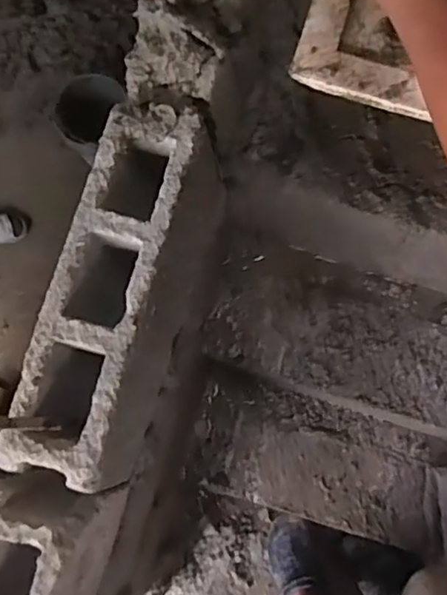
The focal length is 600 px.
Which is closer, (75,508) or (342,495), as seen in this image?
(75,508)

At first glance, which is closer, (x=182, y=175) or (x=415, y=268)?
(x=182, y=175)

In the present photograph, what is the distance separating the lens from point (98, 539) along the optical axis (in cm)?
65.7

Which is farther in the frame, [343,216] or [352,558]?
[352,558]

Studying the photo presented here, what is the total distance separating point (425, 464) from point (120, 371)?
783 mm

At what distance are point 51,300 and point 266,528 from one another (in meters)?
0.910

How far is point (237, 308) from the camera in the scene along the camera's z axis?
3.399ft

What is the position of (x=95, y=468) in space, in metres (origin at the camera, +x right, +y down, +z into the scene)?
(-0.118, 0.161, 0.583)

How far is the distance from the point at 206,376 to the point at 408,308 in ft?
1.390

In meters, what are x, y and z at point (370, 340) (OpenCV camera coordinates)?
(0.250, 0.070, 0.975)

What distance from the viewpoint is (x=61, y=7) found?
2633mm

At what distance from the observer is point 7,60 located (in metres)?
2.645

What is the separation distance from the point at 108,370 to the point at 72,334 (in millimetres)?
50

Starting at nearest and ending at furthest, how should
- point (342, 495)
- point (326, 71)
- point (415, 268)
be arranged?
point (326, 71), point (415, 268), point (342, 495)

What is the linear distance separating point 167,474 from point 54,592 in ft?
1.638

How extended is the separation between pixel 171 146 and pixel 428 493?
86.3 cm

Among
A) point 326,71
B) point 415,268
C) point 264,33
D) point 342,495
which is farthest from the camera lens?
point 342,495

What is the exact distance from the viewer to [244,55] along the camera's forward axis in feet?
2.796

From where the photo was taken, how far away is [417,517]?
112.2cm

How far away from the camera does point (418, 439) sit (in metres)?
1.144

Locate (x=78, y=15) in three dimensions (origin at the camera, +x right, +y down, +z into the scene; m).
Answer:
(-0.582, -1.173, 2.515)

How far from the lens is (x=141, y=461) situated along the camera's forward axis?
2.473 feet

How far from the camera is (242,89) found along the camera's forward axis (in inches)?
34.14
